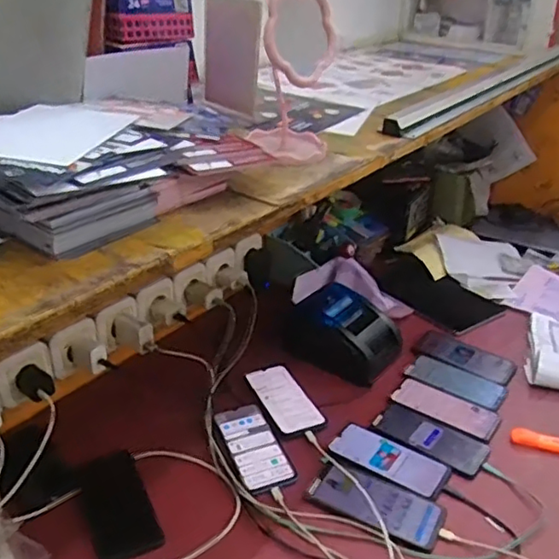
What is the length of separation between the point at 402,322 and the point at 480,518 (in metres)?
0.43

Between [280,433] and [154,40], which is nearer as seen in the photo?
[154,40]

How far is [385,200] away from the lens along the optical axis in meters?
1.43

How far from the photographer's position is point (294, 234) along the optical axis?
4.294 feet

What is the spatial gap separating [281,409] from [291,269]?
0.37 meters

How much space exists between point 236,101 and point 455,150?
92.8 cm

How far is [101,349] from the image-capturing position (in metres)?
0.88

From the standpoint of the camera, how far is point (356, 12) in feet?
5.30

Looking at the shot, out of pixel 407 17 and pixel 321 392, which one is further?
pixel 407 17

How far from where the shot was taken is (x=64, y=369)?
0.87m

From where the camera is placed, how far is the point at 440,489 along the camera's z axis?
81.8 cm

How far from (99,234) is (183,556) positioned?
16.24 inches

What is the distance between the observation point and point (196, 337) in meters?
0.98

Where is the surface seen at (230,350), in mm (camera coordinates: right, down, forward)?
(-83, 119, 1008)

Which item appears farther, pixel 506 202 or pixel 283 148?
pixel 506 202

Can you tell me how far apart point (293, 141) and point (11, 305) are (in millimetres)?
443

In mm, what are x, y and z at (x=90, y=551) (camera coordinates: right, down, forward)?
(-224, 324, 707)

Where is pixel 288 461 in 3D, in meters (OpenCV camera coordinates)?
(0.013, 0.258, 0.849)

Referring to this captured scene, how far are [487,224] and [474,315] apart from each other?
0.40m

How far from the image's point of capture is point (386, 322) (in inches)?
42.13

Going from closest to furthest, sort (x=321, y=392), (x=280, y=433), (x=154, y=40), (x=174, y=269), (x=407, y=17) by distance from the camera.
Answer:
(x=174, y=269)
(x=154, y=40)
(x=280, y=433)
(x=321, y=392)
(x=407, y=17)

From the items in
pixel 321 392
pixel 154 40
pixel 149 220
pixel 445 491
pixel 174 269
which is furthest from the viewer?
pixel 321 392

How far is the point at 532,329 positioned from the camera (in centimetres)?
120.6
